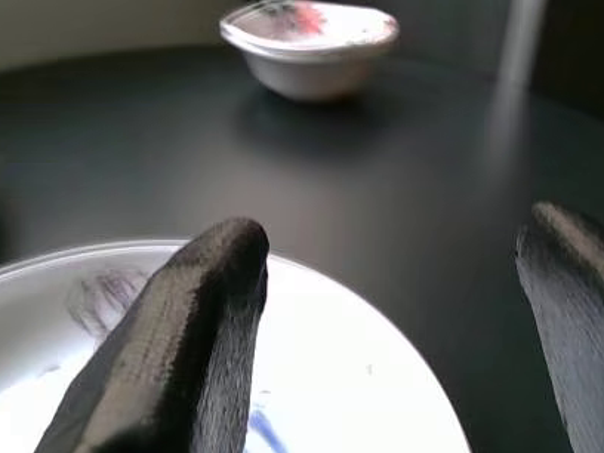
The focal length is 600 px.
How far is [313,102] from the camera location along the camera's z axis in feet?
1.476

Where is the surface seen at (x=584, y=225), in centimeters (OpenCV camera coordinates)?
(4.2, 0.0, 8.6)

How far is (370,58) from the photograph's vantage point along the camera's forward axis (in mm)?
437

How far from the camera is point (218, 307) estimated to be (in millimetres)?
73

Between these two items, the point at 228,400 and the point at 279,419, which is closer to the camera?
the point at 228,400

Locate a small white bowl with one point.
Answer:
[308,43]

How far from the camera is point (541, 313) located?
94 mm

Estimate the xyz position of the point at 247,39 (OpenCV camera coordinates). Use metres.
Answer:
(-0.038, -0.132, 0.418)

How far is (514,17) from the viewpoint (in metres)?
0.506

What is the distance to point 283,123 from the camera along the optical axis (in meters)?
0.421

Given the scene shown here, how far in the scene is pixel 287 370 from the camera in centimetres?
20.4

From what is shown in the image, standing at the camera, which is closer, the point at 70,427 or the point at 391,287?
the point at 70,427

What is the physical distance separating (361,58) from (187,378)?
39.4cm

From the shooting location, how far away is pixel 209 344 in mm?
68

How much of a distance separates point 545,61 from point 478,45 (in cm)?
6.3

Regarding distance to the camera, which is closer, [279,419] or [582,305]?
[582,305]

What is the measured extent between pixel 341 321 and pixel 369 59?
288mm
